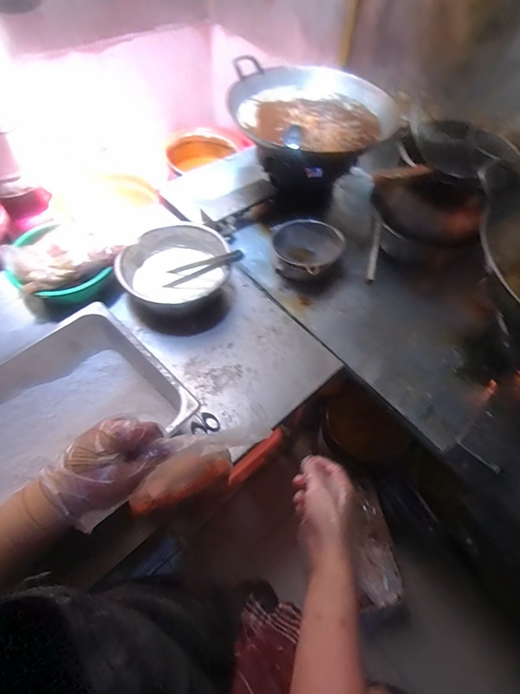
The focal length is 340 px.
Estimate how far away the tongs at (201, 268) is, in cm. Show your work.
Opposite edges: (163, 285), (243, 253)
Actual span ≈ 21.9 cm
Span in pixels = √((243 − 163)² + (285 − 253)²) = 86 px
Depth = focal length × actual span / span in pixels = 340 × 21.9 / 86 = 86.6 cm
